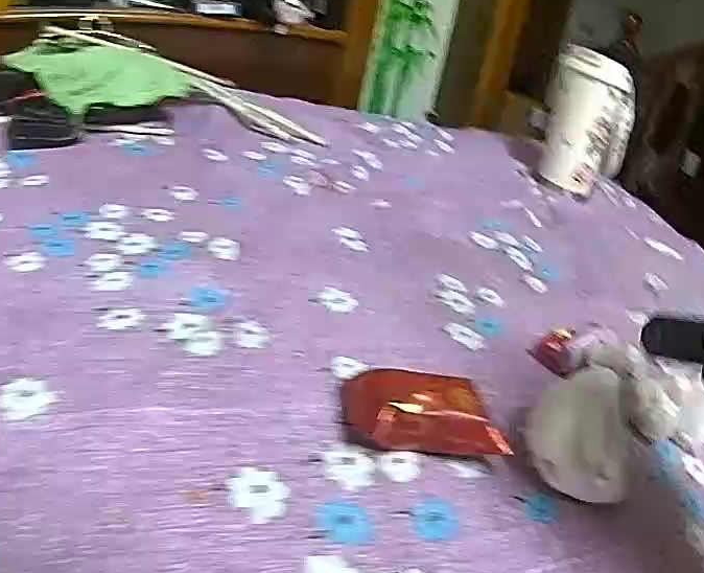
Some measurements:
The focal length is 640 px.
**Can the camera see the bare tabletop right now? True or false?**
false

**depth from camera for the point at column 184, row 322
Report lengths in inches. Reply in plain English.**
As far as I can tell, the point at column 184, row 322 is 12.8 in from the camera.

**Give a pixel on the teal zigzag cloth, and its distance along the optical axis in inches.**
There isn't a teal zigzag cloth in this view.

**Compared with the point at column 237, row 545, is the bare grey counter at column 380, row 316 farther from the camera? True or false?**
This photo doesn't show any bare grey counter.

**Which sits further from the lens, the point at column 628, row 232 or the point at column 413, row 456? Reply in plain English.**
For the point at column 413, row 456 versus the point at column 628, row 232, the deeper object is the point at column 628, row 232.

